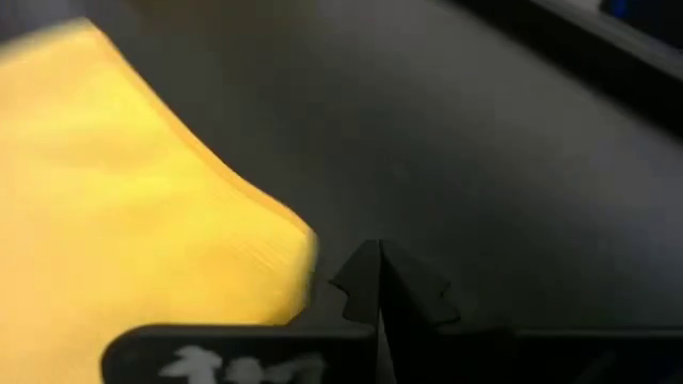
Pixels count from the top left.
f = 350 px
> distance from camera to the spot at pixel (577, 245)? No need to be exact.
15 cm
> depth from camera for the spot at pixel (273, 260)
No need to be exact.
13 cm
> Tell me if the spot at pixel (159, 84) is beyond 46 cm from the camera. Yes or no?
No
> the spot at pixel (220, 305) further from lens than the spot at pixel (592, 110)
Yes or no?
No
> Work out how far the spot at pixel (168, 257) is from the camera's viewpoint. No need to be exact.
13 cm
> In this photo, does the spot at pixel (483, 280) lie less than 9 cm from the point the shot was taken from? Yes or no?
No
